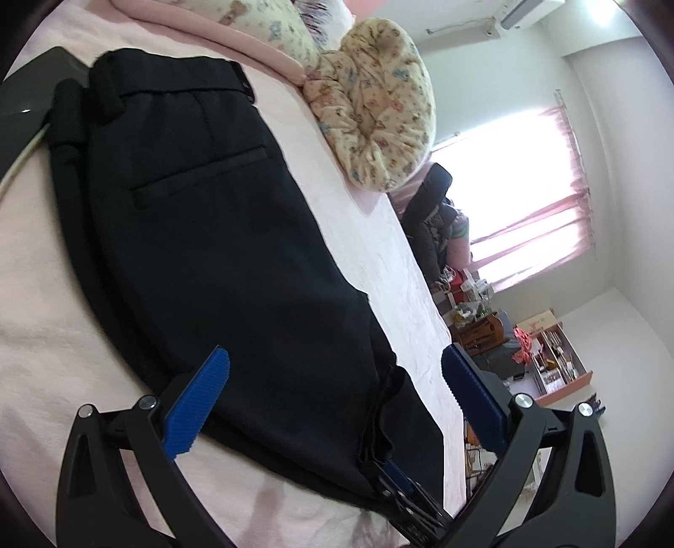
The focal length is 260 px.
Query: Which object, point [394, 92] or point [269, 107], has more distance to the camera?
Result: point [394, 92]
Query: What is the distance between point [169, 180] and point [155, 393], measured point to point? In inches, please.
Result: 4.2 inches
Query: Estimate depth: point [300, 248]. In inches, please.
Result: 9.0 inches
Query: Please tell me the depth of point [169, 180] as seen from the camera. In inches, please.
Result: 4.4 inches
Query: How far does point [142, 280] lie from the point of view of this shot? In inches, please.
Result: 3.6 inches
Query: Point [155, 393] and point [458, 452]: which one is nearer to the camera?
Result: point [155, 393]
